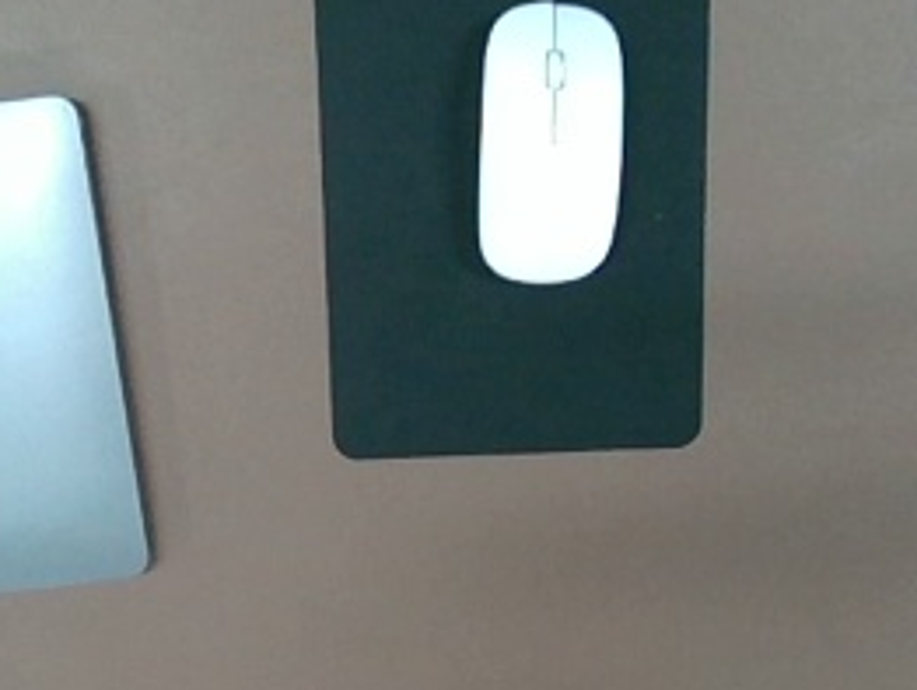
- real length of the white mouse at [554, 54]?
(a) 113 mm (b) 58 mm (c) 218 mm
- a
- the white mouse at [554, 54], width
(a) 32 mm (b) 58 mm
- b
